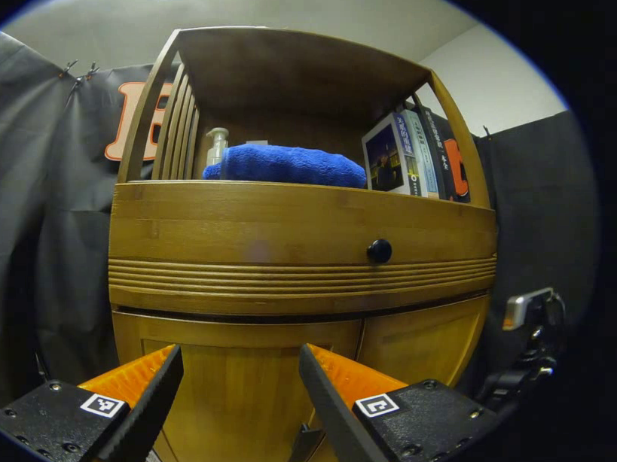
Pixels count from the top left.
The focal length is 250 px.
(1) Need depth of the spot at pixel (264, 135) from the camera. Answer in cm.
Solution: 59.5 cm.
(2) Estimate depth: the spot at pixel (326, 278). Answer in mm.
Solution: 226 mm.
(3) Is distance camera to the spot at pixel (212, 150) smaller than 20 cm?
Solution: No.
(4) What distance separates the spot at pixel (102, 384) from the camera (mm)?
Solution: 56 mm.
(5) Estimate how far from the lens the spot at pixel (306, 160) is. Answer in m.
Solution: 0.254 m.
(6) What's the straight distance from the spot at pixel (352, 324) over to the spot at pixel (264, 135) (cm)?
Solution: 56.1 cm.
